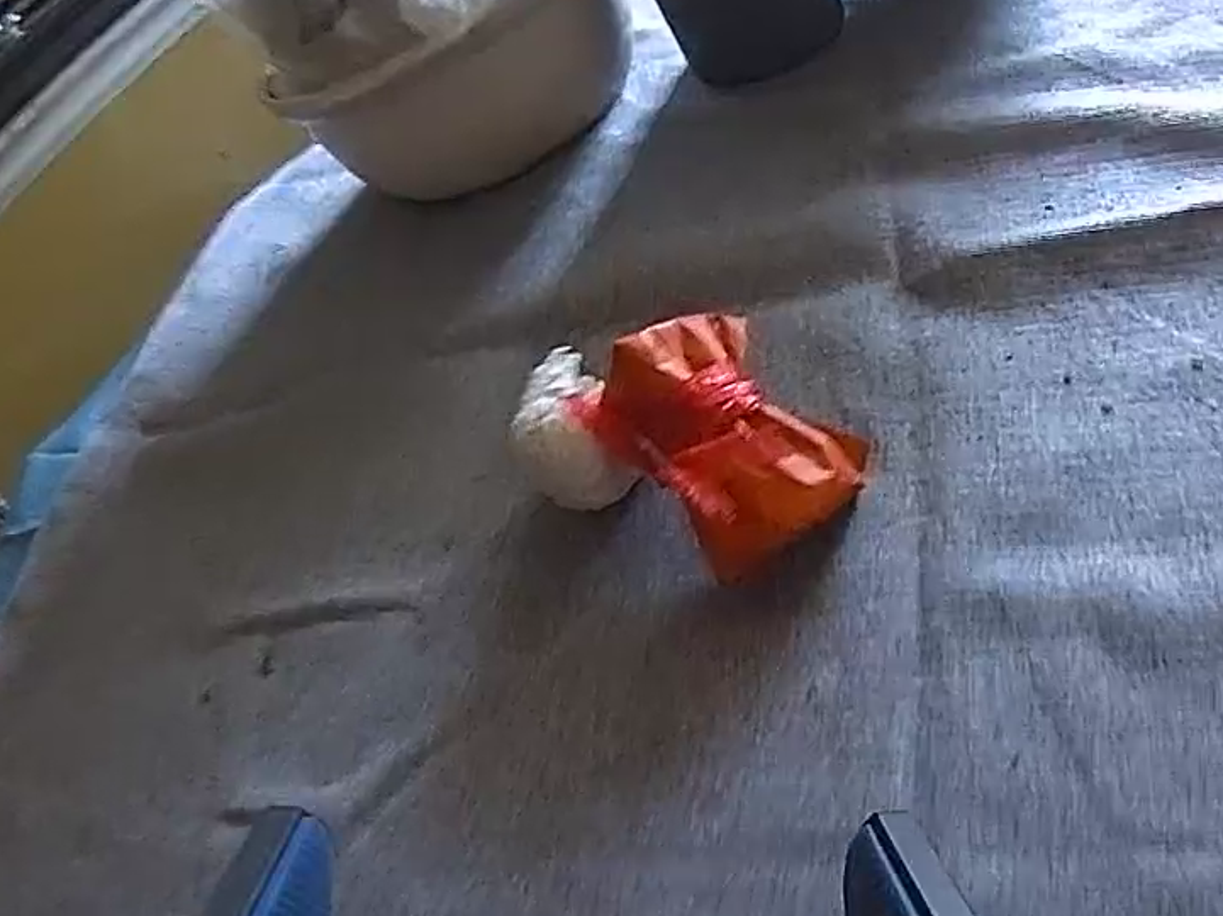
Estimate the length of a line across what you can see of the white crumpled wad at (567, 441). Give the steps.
Real size ≈ 4.2 cm
Edges: (534, 367), (598, 511)
Size in the image = √((598 − 534)² + (511 − 367)²) = 158 px
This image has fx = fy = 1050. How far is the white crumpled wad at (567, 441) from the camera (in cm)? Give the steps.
Depth = focal length × real size ÷ size in the image = 1050 × 4.2 ÷ 158 = 27.9 cm
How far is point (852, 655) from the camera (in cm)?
22.9
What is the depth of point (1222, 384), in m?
0.22
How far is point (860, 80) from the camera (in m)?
0.36
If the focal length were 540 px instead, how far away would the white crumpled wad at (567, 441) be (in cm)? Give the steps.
Depth = focal length × real size ÷ size in the image = 540 × 4.2 ÷ 158 = 14.4 cm
